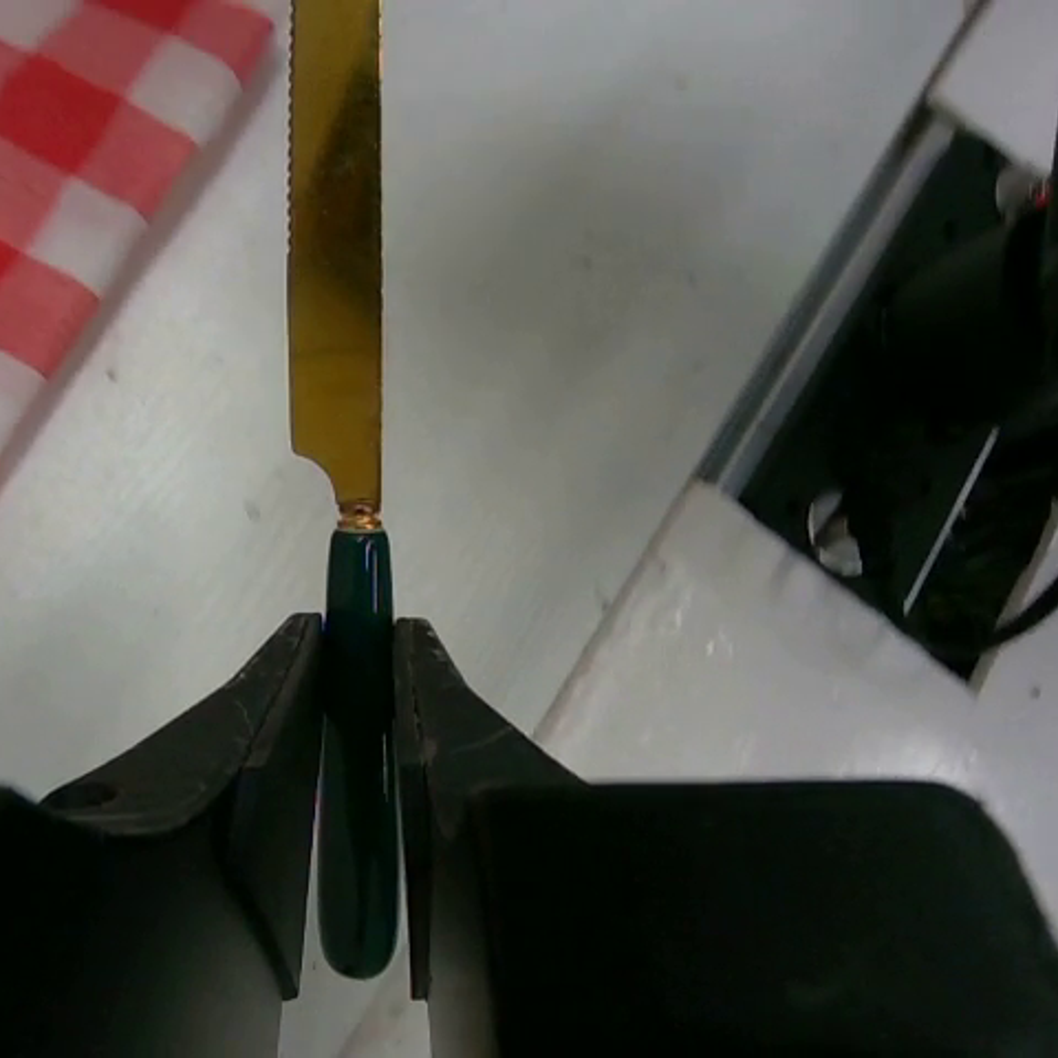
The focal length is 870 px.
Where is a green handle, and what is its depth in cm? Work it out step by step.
Position in the image: (360, 869)
Endpoints: (358, 532), (358, 977)
Apparent size = 977 - 532 = 445 px
Actual size: about 7.7 cm
Distance from the camera = focal length * actual size / apparent size = 870 * 7.7 / 445 = 15.1 cm
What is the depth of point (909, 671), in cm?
31.0
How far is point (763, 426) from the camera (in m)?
0.31
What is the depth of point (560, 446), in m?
0.29
